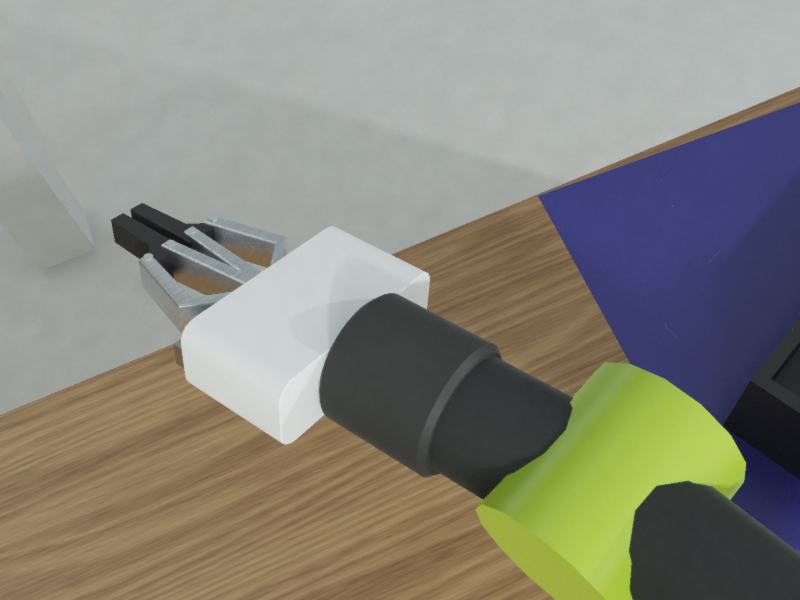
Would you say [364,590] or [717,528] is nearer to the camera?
[717,528]

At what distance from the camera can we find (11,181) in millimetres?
1590

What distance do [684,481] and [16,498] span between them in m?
0.472

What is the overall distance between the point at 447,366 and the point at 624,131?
1.586 meters

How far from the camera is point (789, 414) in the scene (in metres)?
0.528

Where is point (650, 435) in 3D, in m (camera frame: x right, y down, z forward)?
(0.095, 0.051, 0.339)

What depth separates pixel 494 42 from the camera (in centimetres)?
200.0

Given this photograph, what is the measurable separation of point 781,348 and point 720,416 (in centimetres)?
7.9

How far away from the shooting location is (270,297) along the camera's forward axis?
1.371ft

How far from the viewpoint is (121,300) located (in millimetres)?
1763

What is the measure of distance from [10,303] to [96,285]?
0.572ft

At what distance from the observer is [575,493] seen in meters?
0.331

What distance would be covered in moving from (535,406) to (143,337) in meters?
1.461

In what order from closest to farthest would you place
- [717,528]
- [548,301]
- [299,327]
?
[717,528] < [299,327] < [548,301]

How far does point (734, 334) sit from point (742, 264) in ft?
0.192

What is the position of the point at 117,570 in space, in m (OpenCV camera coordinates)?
(-0.185, 0.177, 0.588)

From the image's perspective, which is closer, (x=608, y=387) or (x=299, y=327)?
(x=608, y=387)

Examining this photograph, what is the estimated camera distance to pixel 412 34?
203.5 cm

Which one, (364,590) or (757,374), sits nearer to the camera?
(757,374)

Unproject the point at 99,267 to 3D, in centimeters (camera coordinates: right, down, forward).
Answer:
(-60.5, -6.5, 180.6)

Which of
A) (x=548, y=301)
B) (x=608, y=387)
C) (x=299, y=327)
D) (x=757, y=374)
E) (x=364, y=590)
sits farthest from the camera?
(x=548, y=301)

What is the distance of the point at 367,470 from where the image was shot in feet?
1.984

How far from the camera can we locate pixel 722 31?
1954mm
